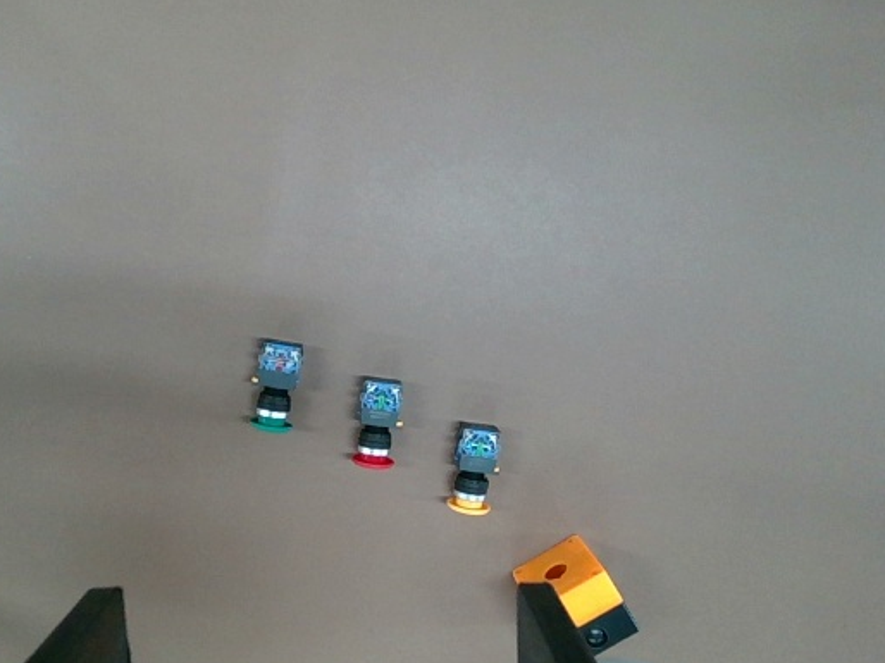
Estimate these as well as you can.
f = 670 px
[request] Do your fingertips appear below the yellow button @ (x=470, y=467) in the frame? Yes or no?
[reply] Yes.
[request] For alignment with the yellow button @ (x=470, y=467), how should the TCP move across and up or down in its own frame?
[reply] It's 10.7cm right and 8.8cm down in the gripper's frame.
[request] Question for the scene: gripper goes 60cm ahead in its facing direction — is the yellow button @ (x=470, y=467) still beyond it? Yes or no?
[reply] no
